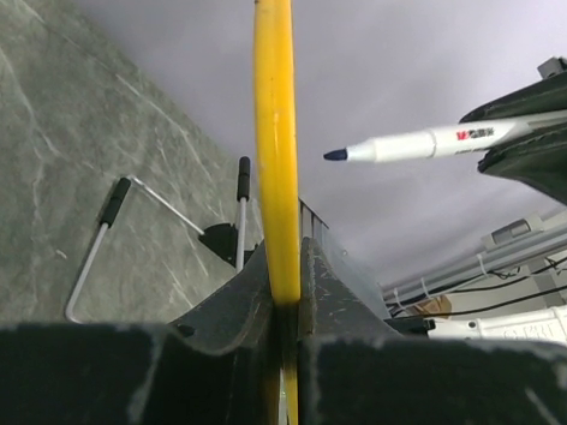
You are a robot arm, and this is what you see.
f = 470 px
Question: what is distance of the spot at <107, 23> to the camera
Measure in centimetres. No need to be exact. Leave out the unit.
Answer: 52

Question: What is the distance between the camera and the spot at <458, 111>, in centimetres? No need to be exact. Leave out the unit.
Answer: 61

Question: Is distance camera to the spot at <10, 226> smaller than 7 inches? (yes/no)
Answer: no

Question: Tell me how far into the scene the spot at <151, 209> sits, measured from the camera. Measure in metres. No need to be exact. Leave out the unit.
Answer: 0.46

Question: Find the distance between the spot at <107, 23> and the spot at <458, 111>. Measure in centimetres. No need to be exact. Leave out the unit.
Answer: 44

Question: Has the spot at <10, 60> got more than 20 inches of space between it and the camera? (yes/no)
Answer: no

